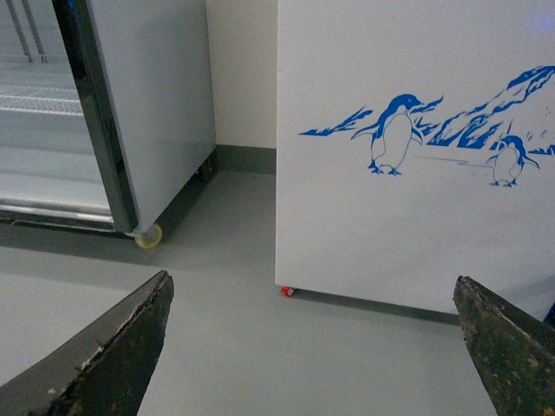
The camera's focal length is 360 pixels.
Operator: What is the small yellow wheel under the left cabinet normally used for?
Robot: Rolling the cabinet around
Operator: Is the red wheel @ x=286, y=291 nearer the camera than point x=84, y=344 is? Write 1 for yes and 0 for no.
Robot: 0
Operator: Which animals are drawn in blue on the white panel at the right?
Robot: Penguins
Operator: distance from the red wheel @ x=286, y=291 to point x=528, y=400, in cm? Roughly is fine. Leave out the unit.
Robot: 73
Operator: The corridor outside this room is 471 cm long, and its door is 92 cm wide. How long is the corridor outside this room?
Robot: 471 cm
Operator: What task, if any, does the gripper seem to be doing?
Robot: No clear task is visible; the open gripper is empty and faces the floor and cabinets.
